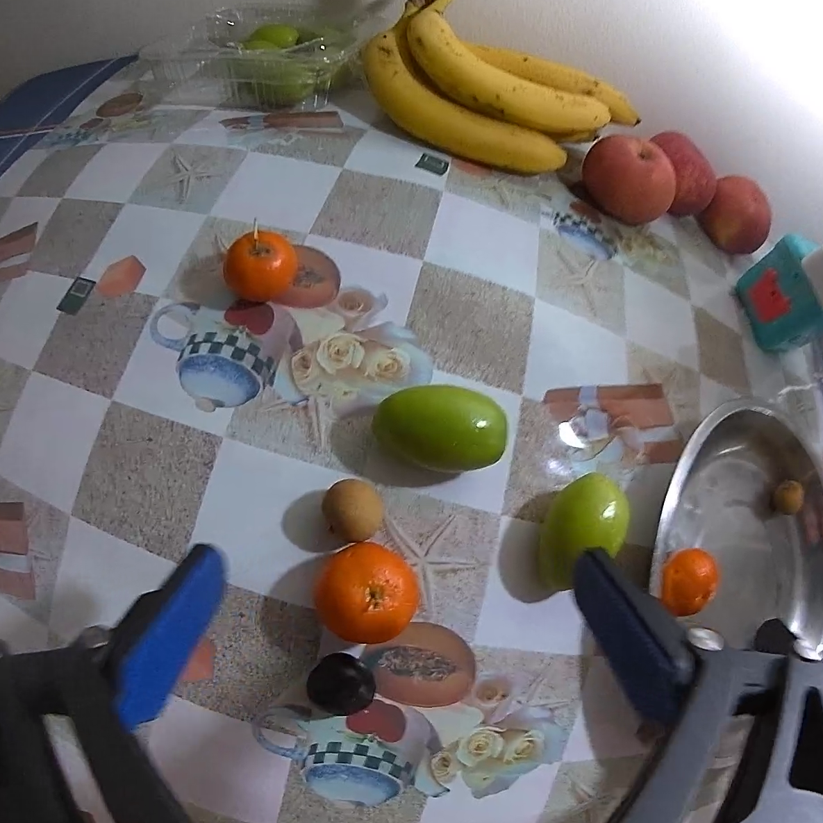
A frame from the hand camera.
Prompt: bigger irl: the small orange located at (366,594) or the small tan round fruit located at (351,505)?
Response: the small orange

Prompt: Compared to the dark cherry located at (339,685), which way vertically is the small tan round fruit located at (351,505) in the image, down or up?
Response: up

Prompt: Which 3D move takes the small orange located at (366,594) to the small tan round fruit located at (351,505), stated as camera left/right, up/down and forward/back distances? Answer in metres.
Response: left 0.007 metres; up 0.029 metres; forward 0.019 metres

